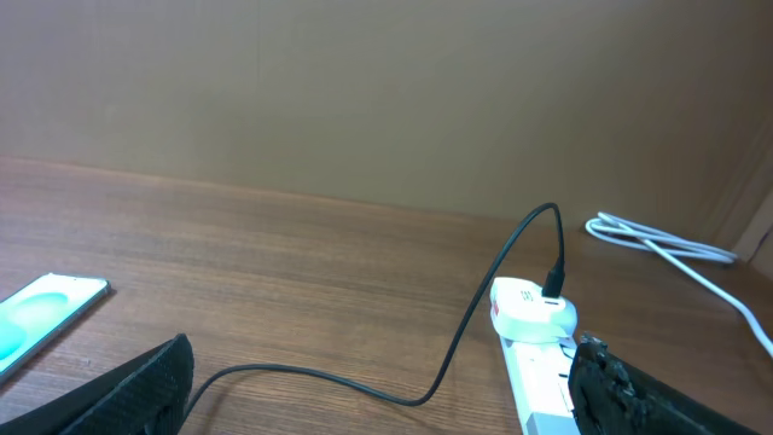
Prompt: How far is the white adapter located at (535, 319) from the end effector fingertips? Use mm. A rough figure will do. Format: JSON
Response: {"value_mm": 275}

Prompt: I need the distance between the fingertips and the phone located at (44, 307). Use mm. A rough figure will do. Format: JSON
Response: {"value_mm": 386}

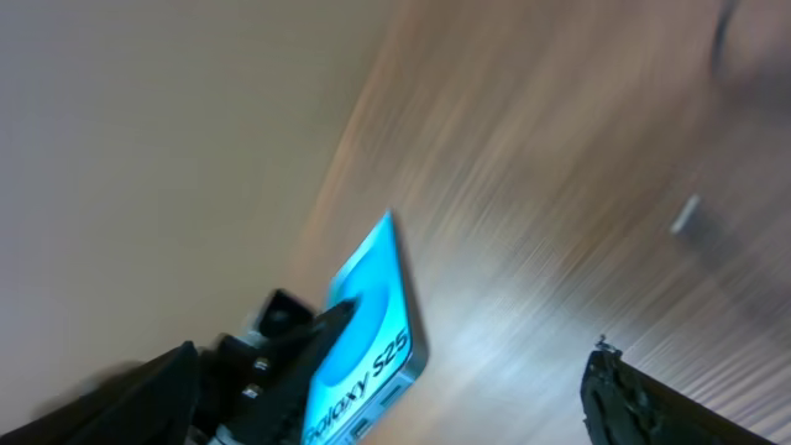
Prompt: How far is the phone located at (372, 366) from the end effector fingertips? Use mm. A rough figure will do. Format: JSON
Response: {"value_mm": 65}

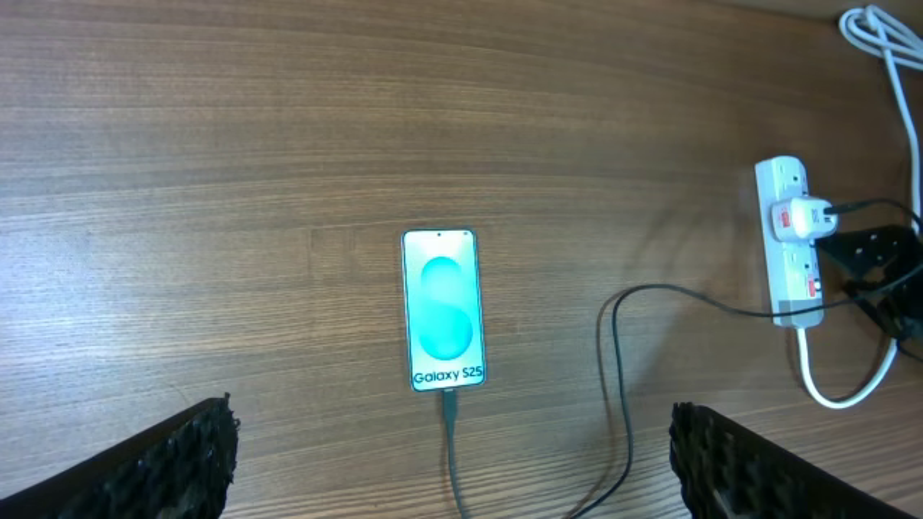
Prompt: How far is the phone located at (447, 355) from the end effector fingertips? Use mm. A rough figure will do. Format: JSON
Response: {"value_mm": 336}

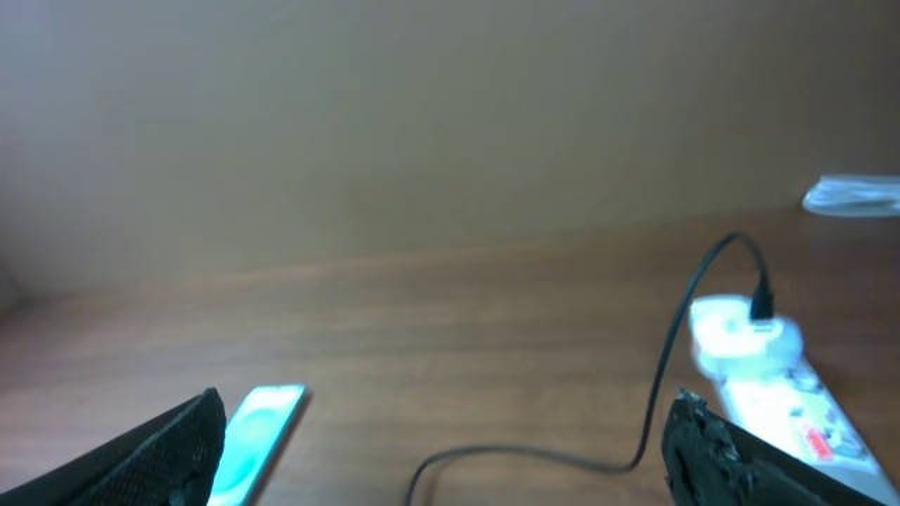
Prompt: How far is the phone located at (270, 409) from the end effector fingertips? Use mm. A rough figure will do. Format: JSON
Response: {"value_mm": 417}

